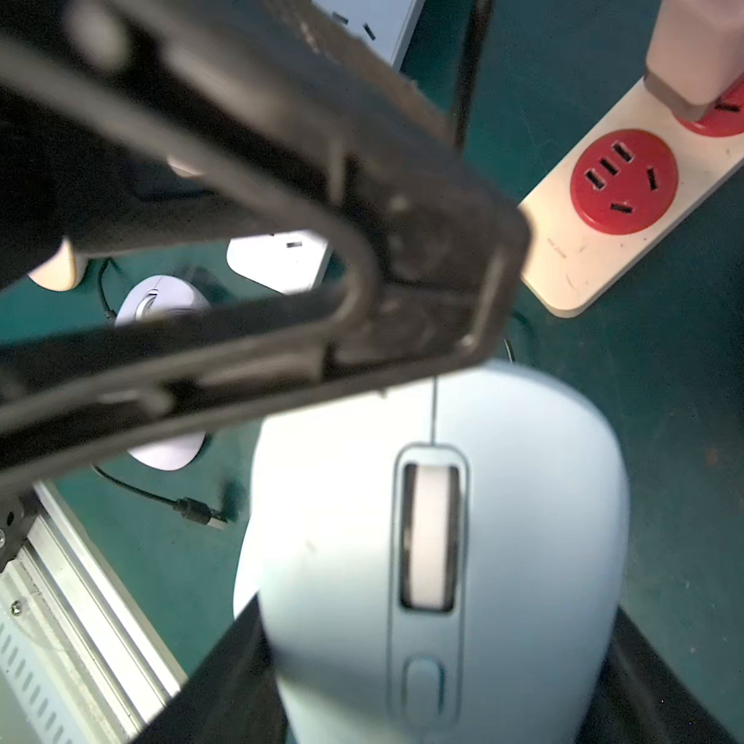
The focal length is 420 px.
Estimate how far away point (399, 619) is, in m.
0.063
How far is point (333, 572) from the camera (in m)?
0.065
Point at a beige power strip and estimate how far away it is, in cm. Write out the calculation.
Pixel: (580, 259)
Edges: (639, 81), (727, 177)
Size in pixels = √((727 − 639)² + (177 − 81)²) = 130 px
True size ≈ 4.8 cm
Depth = focal length × true size ÷ size in pixels = 420 × 4.8 ÷ 130 = 15.5 cm
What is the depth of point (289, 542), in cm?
6.7
